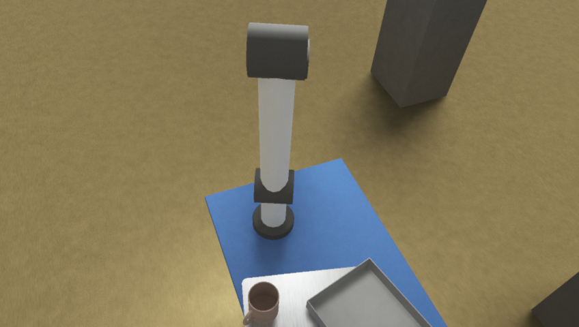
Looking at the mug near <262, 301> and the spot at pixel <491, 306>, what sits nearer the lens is the mug near <262, 301>.
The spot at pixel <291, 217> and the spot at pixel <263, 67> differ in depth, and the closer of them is the spot at pixel <263, 67>.
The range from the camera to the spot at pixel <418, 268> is 224 centimetres.
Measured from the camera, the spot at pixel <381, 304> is 121 centimetres away.
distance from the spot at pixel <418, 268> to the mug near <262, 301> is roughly 130 centimetres
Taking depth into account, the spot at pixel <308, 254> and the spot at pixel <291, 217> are 13 centimetres apart.
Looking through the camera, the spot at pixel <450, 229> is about 241 centimetres away.
